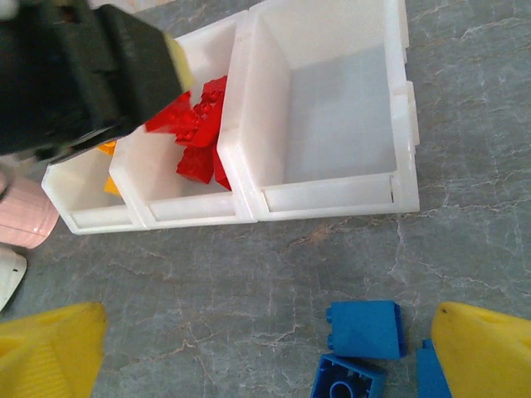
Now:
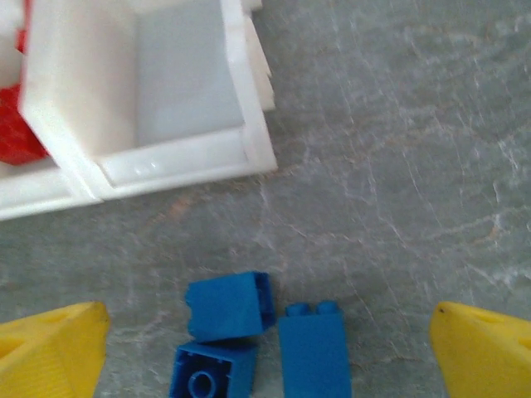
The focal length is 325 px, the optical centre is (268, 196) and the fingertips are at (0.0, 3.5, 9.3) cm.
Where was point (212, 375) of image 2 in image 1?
[352, 387]
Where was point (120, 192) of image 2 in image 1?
[274, 216]
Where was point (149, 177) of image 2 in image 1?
[301, 207]
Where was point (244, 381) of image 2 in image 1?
out of view
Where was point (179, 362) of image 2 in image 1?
[322, 369]
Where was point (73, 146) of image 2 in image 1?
[247, 177]
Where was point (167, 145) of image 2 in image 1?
[322, 182]
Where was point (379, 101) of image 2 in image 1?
[529, 154]
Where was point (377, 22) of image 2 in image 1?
[528, 77]
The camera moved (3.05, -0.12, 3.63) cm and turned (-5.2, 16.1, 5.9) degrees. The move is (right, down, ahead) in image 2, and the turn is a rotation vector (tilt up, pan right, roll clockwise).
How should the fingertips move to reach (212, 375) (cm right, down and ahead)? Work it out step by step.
Match in image 1: (352, 387)
Lens distortion: small
Without the rotation = (352, 387) rotated by (5.2, -16.1, -5.9) degrees = (273, 339)
Parallax in x = 273 − 212 = 61 px
Pixels from centre = 273 − 268 = 5 px
Depth = (focal length × move right − pixels from centre × move ahead) / parallax = (325 × 3.05 − 5 × 3.63) / 61 = (991.25 − 18.15) / 61 = 973.1 / 61 = 16.0 cm
Right of the camera = (x − centre x) × depth / focal length = (212 − 268) × 16.0 / 325 = -2.8 cm
Down from the camera = (y − centre y) × depth / focal length = (375 − 196) × 16.0 / 325 = 8.8 cm
From the fingertips = (right, down, depth) − fingertips = (-2.8, 8.8, 16.0) − (0.0, 3.5, 9.3) = (-2.8, 5.3, 6.7) cm
Is that point where the fingertips would close? no
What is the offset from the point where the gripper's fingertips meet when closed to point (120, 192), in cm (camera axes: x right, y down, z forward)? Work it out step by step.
Match in image 1: (274, 216)
Lens distortion: small
Without the rotation = (274, 216) rotated by (5.2, -16.1, -5.9) degrees = (181, 191)
Parallax in x = 181 − 120 = 61 px
Pixels from centre = 181 − 268 = -87 px
Depth = (focal length × move right − pixels from centre × move ahead) / parallax = (325 × 3.05 − (-87) × 3.63) / 61 = (991.25 − (-315.81)) / 61 = 1307.06 / 61 = 21.4 cm
Right of the camera = (x − centre x) × depth / focal length = (120 − 268) × 21.4 / 325 = -9.7 cm
Down from the camera = (y − centre y) × depth / focal length = (192 − 196) × 21.4 / 325 = -0.3 cm
From the fingertips = (right, down, depth) − fingertips = (-9.7, -0.3, 21.4) − (0.0, 3.5, 9.3) = (-9.7, -3.8, 12.1) cm
Is that point where the fingertips would close? no
